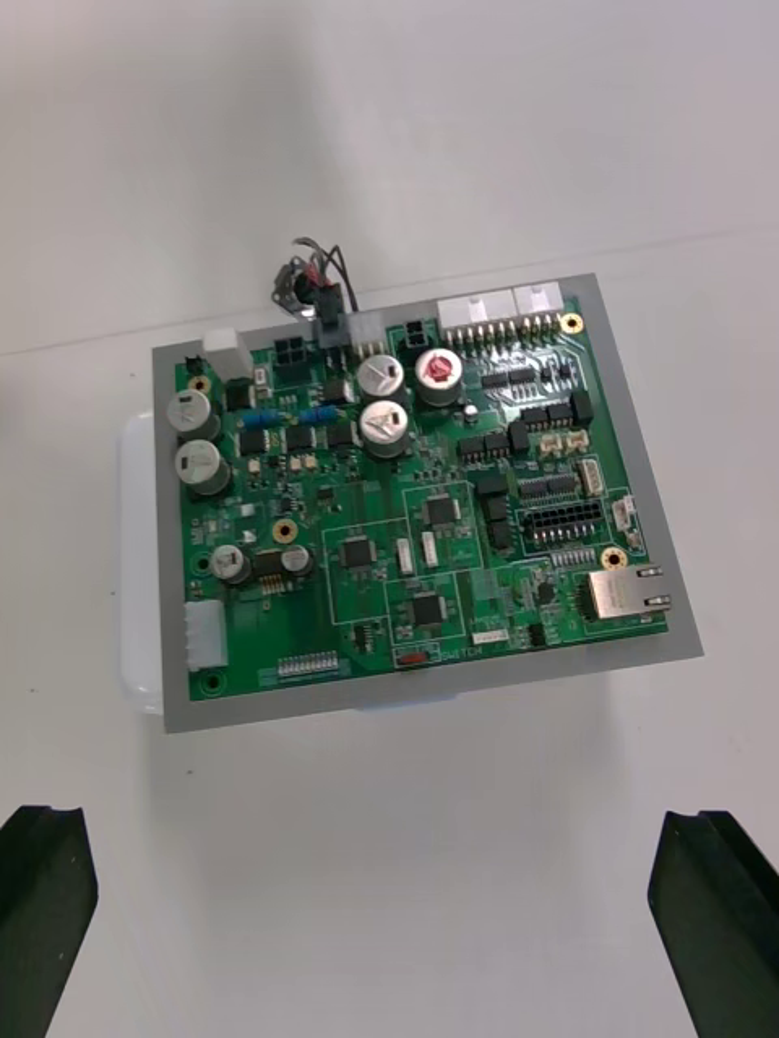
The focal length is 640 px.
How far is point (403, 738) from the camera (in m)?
0.353
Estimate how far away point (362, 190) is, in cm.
47.2
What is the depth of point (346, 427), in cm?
25.4
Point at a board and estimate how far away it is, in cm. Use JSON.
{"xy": [469, 536], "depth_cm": 23.9}
